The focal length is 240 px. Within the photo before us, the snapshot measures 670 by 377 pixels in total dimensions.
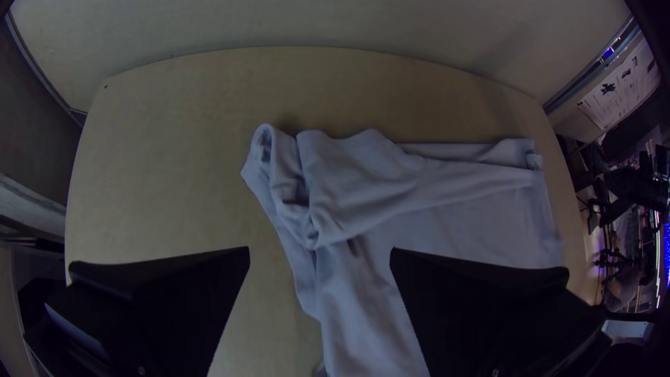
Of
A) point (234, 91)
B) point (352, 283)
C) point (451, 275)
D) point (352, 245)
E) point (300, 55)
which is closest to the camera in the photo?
point (451, 275)

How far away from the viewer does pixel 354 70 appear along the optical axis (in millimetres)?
366

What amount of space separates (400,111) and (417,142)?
0.059 meters

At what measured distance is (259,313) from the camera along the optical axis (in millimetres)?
228

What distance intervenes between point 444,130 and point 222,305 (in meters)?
0.402

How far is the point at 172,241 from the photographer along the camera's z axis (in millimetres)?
234

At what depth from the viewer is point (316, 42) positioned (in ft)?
1.233

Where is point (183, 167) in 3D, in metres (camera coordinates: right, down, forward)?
(-0.168, -0.030, 0.263)

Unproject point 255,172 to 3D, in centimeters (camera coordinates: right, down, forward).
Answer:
(-7.2, -2.2, 26.4)

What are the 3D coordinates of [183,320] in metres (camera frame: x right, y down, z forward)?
(-0.039, 0.037, 0.054)

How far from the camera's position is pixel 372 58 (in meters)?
0.386

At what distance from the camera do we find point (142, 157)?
256 mm

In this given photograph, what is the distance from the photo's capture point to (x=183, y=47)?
317 mm

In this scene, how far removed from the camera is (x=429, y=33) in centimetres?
36.1

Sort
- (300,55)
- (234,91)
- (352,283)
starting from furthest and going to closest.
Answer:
(300,55) > (234,91) > (352,283)

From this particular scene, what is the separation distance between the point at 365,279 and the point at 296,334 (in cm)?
9.6

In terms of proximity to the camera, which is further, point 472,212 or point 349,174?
point 472,212

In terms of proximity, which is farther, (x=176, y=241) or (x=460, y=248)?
(x=460, y=248)

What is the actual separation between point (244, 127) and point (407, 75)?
30.6cm

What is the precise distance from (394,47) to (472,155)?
25.4 cm

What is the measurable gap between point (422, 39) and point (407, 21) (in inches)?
2.37

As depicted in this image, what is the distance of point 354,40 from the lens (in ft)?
1.240

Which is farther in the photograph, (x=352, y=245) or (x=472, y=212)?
(x=472, y=212)
